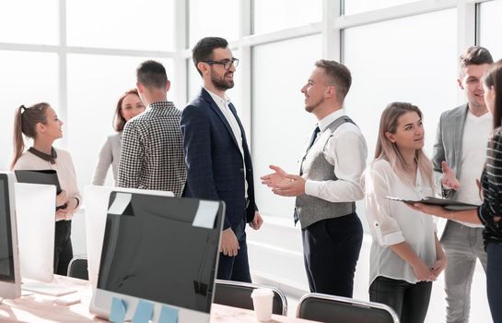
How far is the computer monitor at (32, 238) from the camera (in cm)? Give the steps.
Edge pixels: (34, 183), (34, 279)
Physical size ≈ 38.0 cm
Size in pixels = 279 - 183 = 96 px
Focal length ≈ 700 px
Depth = focal length × physical size / size in pixels = 700 × 38.0 / 96 = 277.1 cm
